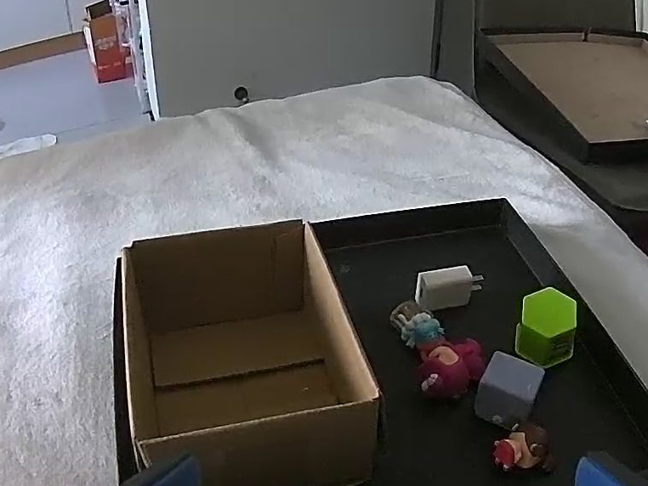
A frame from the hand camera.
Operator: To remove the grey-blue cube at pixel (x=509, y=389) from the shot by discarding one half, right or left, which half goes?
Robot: right
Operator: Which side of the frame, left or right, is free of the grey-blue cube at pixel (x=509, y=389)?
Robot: left
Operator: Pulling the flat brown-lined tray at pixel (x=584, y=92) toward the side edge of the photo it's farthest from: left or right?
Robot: left
